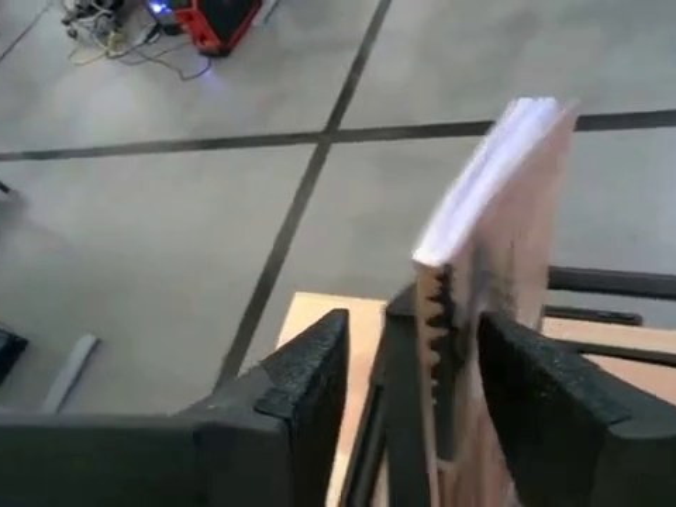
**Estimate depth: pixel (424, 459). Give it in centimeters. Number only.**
10.7

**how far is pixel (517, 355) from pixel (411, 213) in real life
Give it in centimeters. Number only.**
156.0

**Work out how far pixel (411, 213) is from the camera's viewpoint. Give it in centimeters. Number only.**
162.1

